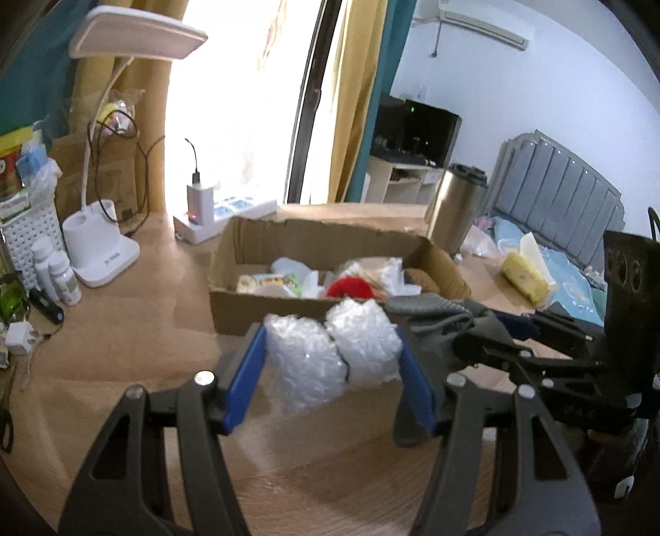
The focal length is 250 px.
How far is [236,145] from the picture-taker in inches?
47.58

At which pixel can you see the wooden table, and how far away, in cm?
(137,329), 20.0 cm

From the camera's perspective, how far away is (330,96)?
90.3 centimetres

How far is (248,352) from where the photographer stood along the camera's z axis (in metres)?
0.093

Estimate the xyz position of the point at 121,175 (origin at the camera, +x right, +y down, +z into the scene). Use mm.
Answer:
(-334, -148, 287)

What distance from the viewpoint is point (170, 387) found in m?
0.166

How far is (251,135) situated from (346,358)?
140.5cm

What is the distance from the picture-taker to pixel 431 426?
0.064 m

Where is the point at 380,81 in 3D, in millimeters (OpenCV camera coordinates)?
(237, -841, 906)

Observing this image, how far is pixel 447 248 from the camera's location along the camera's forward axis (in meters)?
0.432

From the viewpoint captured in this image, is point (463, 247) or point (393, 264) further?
point (463, 247)

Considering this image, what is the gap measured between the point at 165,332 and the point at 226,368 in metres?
0.182

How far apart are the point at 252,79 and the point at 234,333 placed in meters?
1.550

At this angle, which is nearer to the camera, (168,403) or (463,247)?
(168,403)

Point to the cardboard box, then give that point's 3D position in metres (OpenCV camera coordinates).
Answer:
(256, 313), at (-0.060, 0.040, 0.204)

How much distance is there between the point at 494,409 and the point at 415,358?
0.125ft

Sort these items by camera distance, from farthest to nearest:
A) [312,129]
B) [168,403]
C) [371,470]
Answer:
1. [312,129]
2. [371,470]
3. [168,403]

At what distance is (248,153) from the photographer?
1259mm

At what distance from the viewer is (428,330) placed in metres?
0.155
